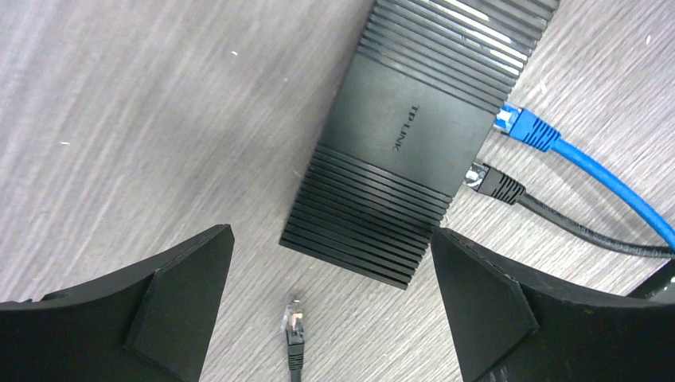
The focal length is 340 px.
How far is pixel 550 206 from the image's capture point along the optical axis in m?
0.182

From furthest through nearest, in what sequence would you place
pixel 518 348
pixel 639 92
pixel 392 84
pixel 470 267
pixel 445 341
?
1. pixel 445 341
2. pixel 639 92
3. pixel 392 84
4. pixel 470 267
5. pixel 518 348

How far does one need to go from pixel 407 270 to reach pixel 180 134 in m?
0.127

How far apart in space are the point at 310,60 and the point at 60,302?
12.9 cm

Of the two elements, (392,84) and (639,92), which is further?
(639,92)

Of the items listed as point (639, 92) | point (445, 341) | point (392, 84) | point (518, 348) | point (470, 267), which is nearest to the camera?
point (518, 348)

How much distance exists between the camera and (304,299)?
19.7cm

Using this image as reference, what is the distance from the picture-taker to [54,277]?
190mm

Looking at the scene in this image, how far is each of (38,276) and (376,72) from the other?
8.36 inches

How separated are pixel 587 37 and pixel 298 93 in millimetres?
136

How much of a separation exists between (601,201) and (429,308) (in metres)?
0.109

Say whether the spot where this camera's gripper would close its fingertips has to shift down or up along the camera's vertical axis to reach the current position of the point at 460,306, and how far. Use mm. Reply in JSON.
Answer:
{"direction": "down", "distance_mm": 21}

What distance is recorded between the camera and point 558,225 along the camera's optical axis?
6.79 inches

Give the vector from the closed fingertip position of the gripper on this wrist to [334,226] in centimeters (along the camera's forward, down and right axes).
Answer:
(0.4, -0.3, 0.2)

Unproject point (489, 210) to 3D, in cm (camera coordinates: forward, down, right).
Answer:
(18.2, 1.0, 8.1)

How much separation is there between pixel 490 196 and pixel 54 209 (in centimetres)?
22.1

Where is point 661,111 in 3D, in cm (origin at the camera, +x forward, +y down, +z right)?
(16.8, -4.0, 16.0)

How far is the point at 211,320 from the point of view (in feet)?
0.414

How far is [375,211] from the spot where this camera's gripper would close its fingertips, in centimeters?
2.2

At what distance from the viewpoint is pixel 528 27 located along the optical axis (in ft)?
0.429

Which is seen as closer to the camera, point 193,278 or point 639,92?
point 193,278

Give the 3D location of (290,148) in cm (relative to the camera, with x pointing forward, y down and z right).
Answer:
(17.0, -2.1, -2.3)

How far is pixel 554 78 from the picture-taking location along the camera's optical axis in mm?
162

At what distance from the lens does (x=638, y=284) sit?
0.197 meters

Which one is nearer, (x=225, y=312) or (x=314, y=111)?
(x=314, y=111)

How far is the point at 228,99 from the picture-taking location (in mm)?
163

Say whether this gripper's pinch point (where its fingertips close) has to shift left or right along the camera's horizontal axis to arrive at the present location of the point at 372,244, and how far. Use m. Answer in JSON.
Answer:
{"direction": "right", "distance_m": 0.019}
